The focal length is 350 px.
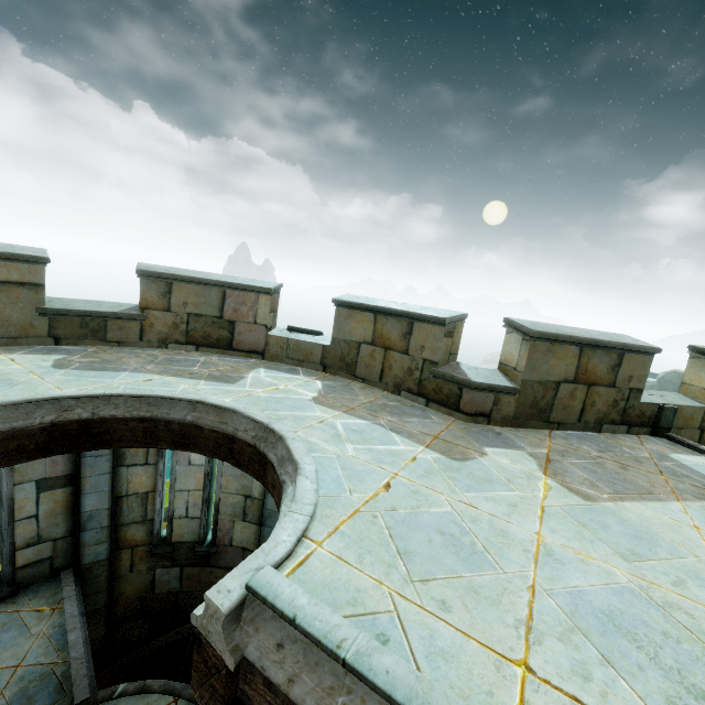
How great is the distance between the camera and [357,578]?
2.07 meters

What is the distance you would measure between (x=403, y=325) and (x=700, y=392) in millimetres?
5476

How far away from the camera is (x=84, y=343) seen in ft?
20.1

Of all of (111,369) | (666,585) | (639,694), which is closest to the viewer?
(639,694)

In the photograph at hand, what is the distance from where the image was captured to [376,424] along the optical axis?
453 cm

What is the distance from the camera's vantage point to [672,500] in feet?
12.0

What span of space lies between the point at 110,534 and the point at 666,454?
9743mm

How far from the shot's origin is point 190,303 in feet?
22.0

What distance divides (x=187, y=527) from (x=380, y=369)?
553 centimetres

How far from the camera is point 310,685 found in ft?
5.12

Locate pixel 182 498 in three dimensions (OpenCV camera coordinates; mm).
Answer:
(-3602, 3089, 7461)

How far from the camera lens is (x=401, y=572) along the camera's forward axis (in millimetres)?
2174

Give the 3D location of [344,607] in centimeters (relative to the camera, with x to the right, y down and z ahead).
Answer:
(-4, 136, 188)

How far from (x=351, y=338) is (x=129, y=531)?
608 cm

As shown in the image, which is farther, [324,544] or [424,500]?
[424,500]

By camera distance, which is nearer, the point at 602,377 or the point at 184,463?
the point at 602,377

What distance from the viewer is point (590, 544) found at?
8.95ft

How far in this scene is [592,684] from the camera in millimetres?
1670

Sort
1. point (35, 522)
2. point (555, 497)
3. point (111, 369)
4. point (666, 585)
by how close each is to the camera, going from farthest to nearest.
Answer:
point (35, 522) → point (111, 369) → point (555, 497) → point (666, 585)

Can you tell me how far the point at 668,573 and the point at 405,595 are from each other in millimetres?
2042

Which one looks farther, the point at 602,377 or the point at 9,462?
the point at 602,377

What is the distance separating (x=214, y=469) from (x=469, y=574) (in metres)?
6.90

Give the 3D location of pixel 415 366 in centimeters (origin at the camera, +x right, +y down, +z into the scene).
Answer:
(102, 22, 570)
